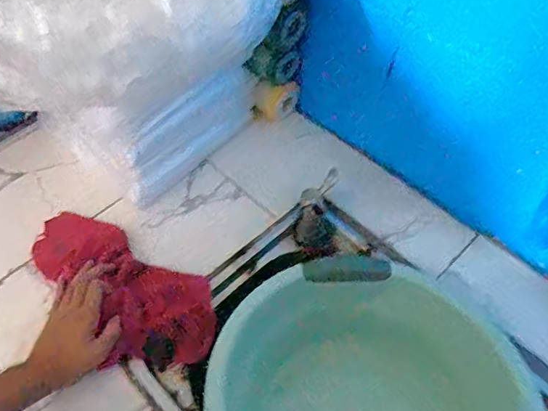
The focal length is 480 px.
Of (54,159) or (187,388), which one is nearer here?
(187,388)

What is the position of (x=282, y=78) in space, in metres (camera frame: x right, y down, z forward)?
(0.013, -0.197, 0.751)

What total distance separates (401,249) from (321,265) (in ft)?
0.385

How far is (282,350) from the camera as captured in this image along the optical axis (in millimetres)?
595

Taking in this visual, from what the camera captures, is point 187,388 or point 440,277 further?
point 440,277

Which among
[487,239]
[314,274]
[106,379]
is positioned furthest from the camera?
[487,239]

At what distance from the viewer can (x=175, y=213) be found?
69.9cm

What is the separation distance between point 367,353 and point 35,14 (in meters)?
0.521

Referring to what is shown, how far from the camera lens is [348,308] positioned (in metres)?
0.623

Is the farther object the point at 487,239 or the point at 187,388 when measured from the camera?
the point at 487,239

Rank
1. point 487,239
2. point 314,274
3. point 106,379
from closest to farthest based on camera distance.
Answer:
point 106,379
point 314,274
point 487,239

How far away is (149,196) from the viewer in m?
0.687

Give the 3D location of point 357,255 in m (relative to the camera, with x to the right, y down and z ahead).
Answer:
(0.110, 0.066, 0.659)

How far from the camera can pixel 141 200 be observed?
2.221 feet

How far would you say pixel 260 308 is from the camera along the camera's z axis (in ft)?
1.994

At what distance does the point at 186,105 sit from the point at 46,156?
0.234 meters

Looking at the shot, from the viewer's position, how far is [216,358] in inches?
22.60

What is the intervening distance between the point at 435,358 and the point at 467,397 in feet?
0.171

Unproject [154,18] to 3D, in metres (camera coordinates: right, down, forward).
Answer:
(-0.117, -0.184, 0.464)

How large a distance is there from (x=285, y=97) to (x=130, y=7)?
36.6 centimetres

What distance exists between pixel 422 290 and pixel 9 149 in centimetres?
63.3

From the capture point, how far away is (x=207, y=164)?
0.723 metres

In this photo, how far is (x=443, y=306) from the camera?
0.637 metres
